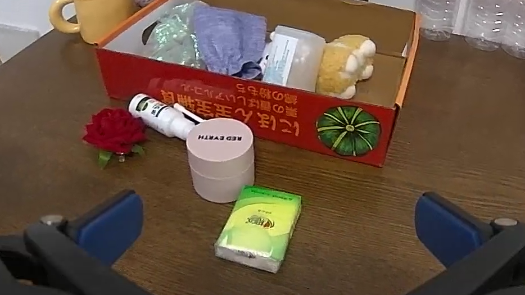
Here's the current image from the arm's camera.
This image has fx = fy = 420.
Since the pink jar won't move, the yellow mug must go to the right in the image to meet it.
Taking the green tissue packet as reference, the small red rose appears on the left side in the photo.
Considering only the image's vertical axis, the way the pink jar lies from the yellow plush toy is down.
